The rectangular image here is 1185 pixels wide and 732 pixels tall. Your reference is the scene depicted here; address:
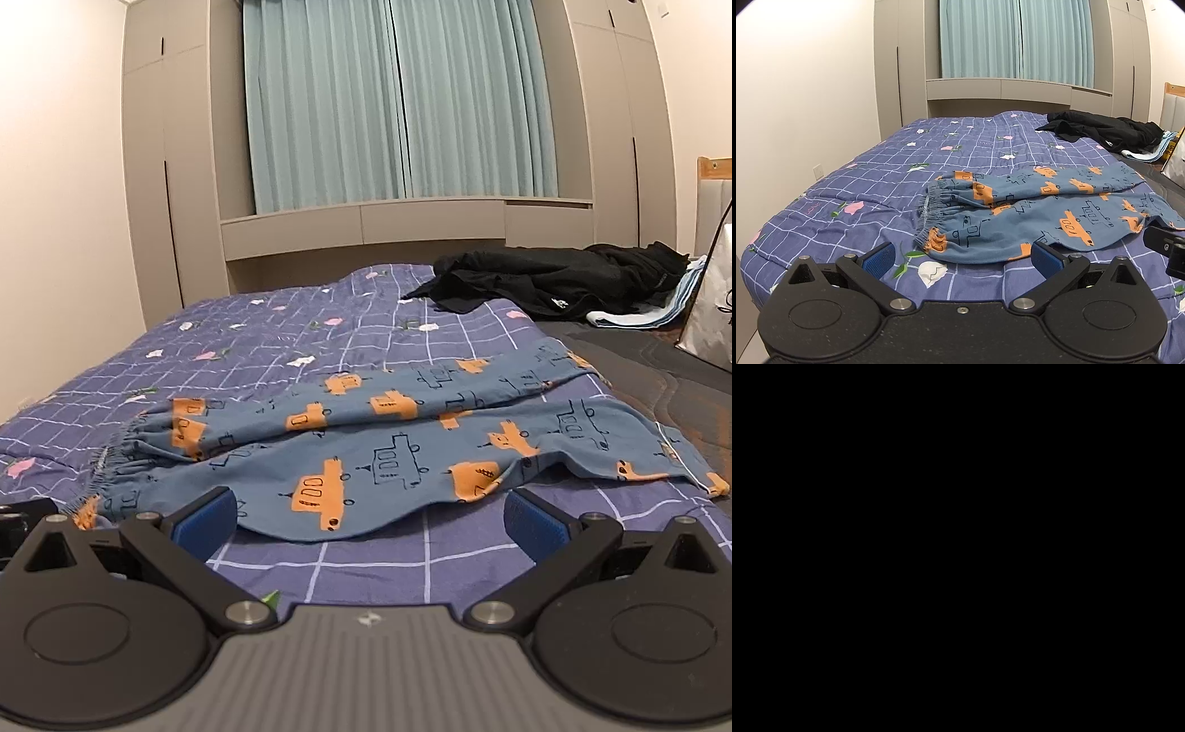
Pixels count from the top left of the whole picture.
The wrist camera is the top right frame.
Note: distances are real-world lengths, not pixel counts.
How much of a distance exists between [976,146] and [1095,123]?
2.267 feet

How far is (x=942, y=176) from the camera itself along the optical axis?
1.551 ft

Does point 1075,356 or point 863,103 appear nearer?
point 1075,356

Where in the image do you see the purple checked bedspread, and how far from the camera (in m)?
(876, 179), 0.529 m

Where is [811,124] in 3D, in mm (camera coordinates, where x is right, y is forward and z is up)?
(-1047, 1122, 474)

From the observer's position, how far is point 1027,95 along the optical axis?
5.595 feet

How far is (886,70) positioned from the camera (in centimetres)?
171.3

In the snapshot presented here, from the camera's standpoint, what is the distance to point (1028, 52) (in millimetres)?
1828

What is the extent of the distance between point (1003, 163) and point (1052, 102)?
149.2 cm

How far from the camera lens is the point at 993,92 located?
1.74 m

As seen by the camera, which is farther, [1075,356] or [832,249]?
[832,249]

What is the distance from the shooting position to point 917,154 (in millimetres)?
693

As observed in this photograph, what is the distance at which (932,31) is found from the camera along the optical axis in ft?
5.55

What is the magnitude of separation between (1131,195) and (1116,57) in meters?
1.95

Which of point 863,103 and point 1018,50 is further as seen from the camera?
point 1018,50

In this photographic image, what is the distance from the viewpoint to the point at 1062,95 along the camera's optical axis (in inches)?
64.57

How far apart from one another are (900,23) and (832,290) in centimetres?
225.5

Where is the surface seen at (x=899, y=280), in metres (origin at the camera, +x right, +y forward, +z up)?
(-0.081, 0.244, -0.112)
